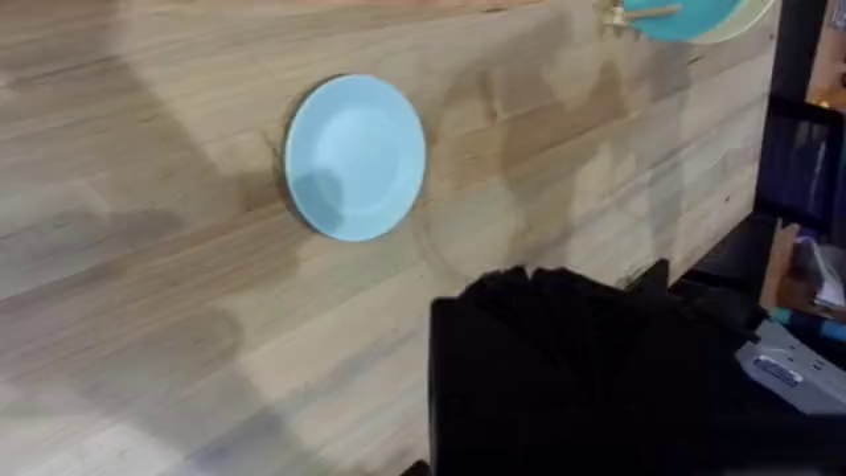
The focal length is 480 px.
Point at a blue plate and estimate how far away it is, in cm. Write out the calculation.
Location: (357, 143)
Opposite edges: (354, 76), (354, 241)
Size in pixels = 241 − 76 = 165 px
True size ≈ 11.3 cm
Distance from the camera = focal length × true size / size in pixels = 480 × 11.3 / 165 = 32.9 cm
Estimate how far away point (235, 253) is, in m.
0.299
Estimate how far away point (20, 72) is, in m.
0.217
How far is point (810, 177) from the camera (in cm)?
128.8
